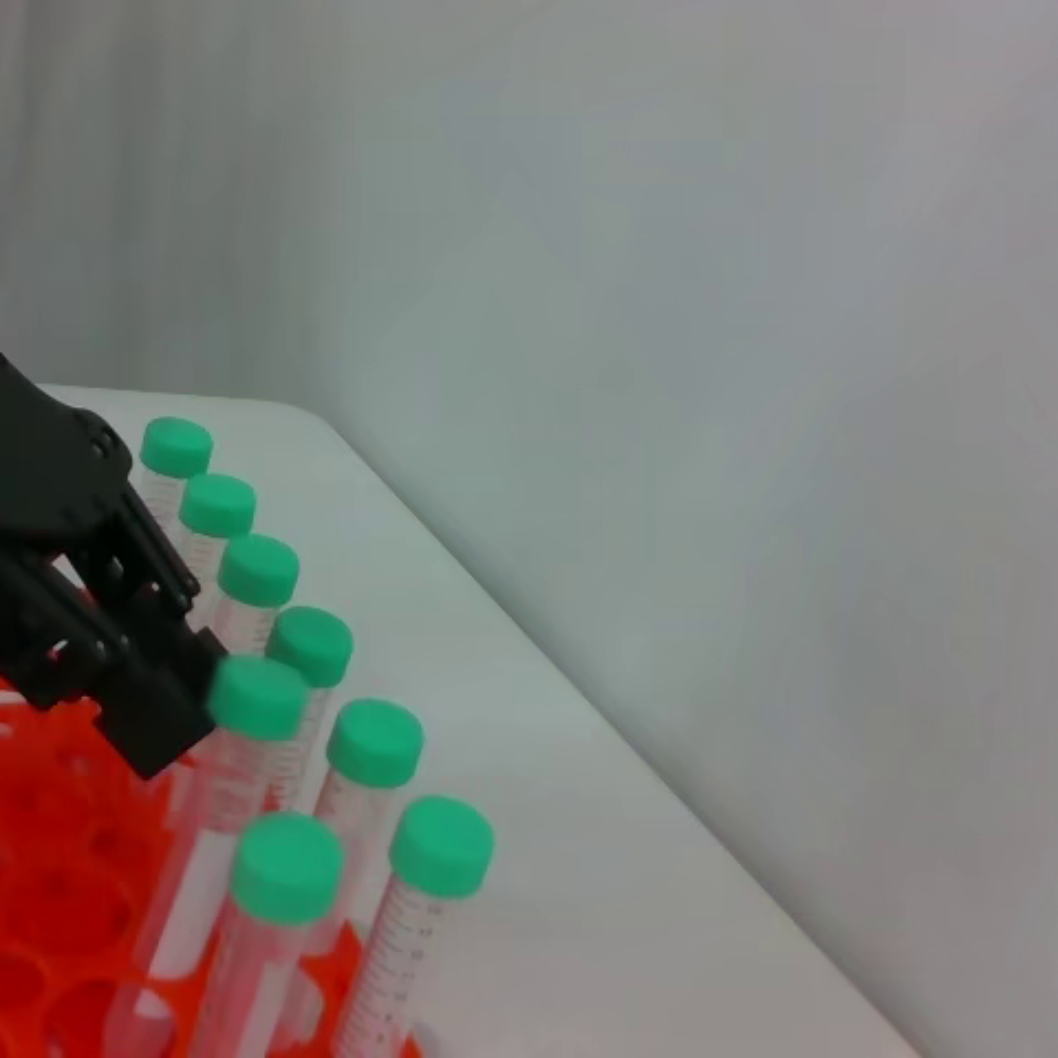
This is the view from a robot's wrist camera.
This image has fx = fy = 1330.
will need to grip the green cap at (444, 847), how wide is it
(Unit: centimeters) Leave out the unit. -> 2.0
